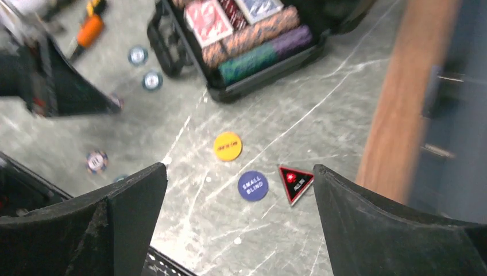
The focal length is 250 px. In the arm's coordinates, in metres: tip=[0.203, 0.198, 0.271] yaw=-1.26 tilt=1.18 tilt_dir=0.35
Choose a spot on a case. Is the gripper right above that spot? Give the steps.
Case: pixel (332, 17)
Spot straight below the gripper: (263, 197)
Offset right in the picture ~ 0.122 m
Offset up in the picture ~ 0.278 m
Picture right, in the arm's axes = (cos(yaw), sin(yaw)) = (cos(-1.26), sin(-1.26)) = (0.306, -0.952)
Picture up, in the arm's axes = (-sin(yaw), cos(yaw)) = (0.952, 0.306)
Move = offset right * picture right + offset up * picture up = 0.122 * (0.306, -0.952) + 0.278 * (0.952, 0.306) = (0.302, -0.031) m
Goal = tip + move = (0.203, 0.198) + (0.302, -0.031) = (0.505, 0.167) m
Length of the move = sqrt(0.302**2 + (-0.031)**2) = 0.304 m
Lined up (within 0.02 m)? 0.304 >= 0.02, so no
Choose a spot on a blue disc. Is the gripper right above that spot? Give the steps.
Blue disc: pixel (252, 187)
Spot straight below the gripper: (263, 197)
Offset right in the picture ~ -0.016 m
Offset up in the picture ~ 0.016 m
Picture right, in the arm's axes = (cos(yaw), sin(yaw)) = (cos(-1.26), sin(-1.26)) = (0.306, -0.952)
Picture up, in the arm's axes = (-sin(yaw), cos(yaw)) = (0.952, 0.306)
Move = offset right * picture right + offset up * picture up = -0.016 * (0.306, -0.952) + 0.016 * (0.952, 0.306) = (0.010, 0.020) m
Goal = tip + move = (0.203, 0.198) + (0.010, 0.020) = (0.213, 0.218) m
Length of the move = sqrt(0.010**2 + 0.020**2) = 0.022 m
Lined up (within 0.02 m)? 0.022 >= 0.02, so no
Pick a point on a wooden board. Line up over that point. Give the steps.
Wooden board: pixel (389, 157)
Spot straight below the gripper: (263, 197)
Offset right in the picture ~ 0.198 m
Offset up in the picture ~ 0.057 m
Picture right, in the arm's axes = (cos(yaw), sin(yaw)) = (cos(-1.26), sin(-1.26)) = (0.306, -0.952)
Picture up, in the arm's axes = (-sin(yaw), cos(yaw)) = (0.952, 0.306)
Move = offset right * picture right + offset up * picture up = 0.198 * (0.306, -0.952) + 0.057 * (0.952, 0.306) = (0.115, -0.171) m
Goal = tip + move = (0.203, 0.198) + (0.115, -0.171) = (0.318, 0.027) m
Length of the move = sqrt(0.115**2 + (-0.171)**2) = 0.206 m
Lined up before the move (within 0.02 m)? 0.206 >= 0.02, so no
